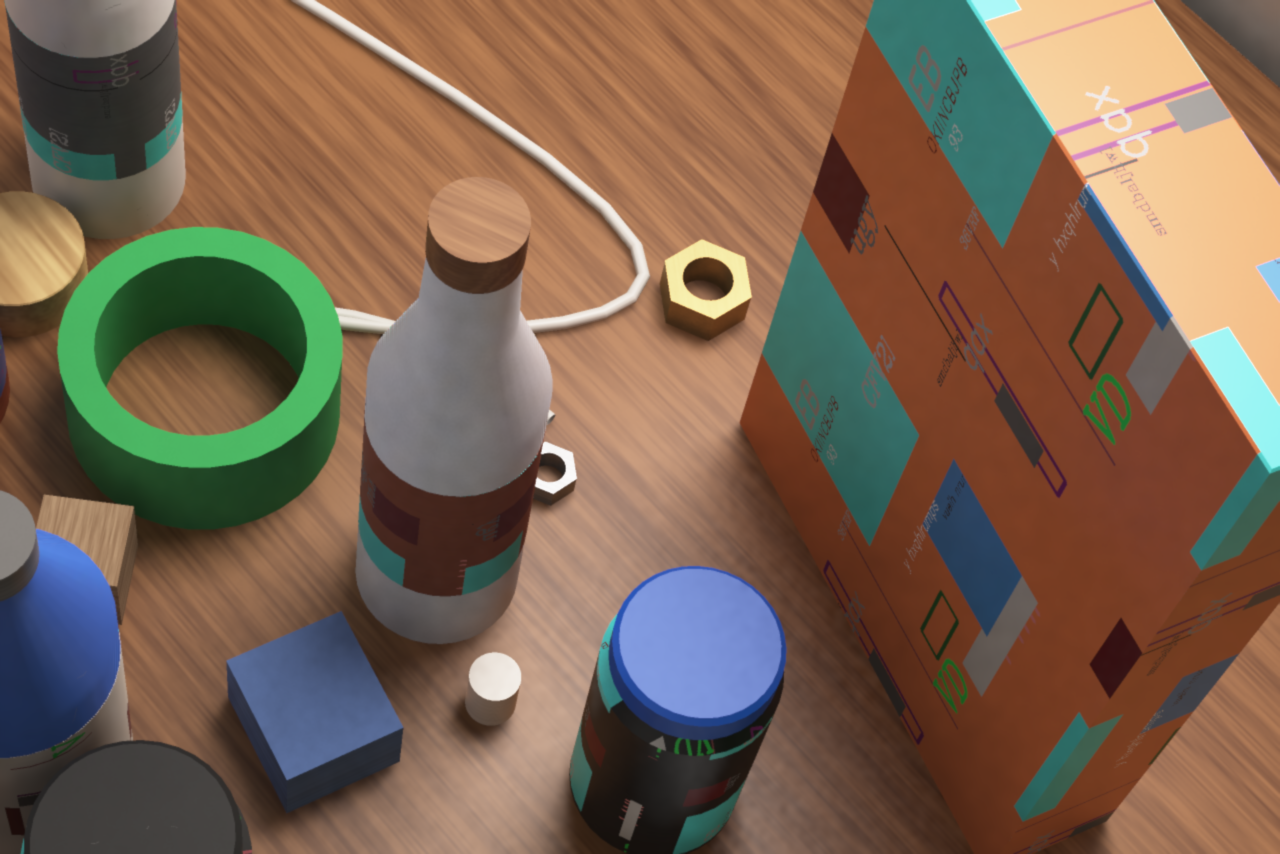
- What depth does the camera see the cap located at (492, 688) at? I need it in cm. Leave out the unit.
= 89
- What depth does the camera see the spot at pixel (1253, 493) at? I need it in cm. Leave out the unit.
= 65
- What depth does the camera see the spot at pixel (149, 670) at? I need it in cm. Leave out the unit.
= 90
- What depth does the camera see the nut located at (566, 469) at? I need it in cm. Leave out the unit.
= 95
